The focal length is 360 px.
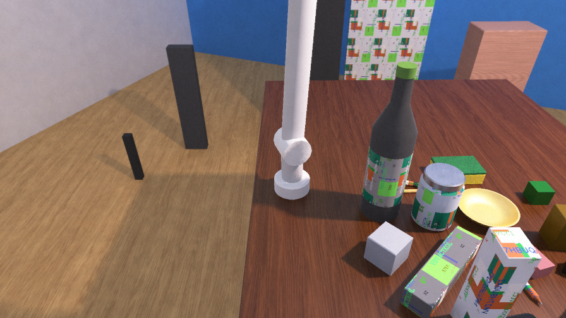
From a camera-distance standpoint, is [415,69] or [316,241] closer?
[415,69]

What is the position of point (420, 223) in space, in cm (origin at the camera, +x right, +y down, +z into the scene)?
(25.8, 12.0, 68.2)

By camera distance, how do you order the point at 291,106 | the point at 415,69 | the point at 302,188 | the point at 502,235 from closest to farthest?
the point at 502,235 < the point at 415,69 < the point at 291,106 < the point at 302,188

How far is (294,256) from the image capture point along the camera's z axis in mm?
636

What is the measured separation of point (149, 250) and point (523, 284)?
5.366ft

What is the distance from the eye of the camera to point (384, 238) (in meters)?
0.597

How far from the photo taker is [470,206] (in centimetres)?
73.0

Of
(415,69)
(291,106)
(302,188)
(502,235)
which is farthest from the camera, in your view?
(302,188)

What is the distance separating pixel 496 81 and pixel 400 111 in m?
0.873

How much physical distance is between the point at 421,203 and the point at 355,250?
150 millimetres

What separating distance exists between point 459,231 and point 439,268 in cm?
9.8

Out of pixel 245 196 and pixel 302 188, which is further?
pixel 245 196

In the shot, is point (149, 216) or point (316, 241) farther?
point (149, 216)

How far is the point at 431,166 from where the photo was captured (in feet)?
2.164

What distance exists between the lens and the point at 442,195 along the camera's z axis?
2.053 ft

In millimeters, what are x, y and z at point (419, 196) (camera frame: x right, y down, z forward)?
(250, 69, 665)

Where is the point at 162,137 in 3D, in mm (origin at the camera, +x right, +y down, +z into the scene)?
(-855, -150, 2581)

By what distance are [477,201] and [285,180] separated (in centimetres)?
39.5

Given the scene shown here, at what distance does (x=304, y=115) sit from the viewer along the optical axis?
0.669 meters

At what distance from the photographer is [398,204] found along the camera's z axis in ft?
2.260

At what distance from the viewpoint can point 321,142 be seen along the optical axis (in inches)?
36.88

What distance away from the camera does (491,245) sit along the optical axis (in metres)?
0.435

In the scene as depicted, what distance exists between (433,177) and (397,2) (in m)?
2.170
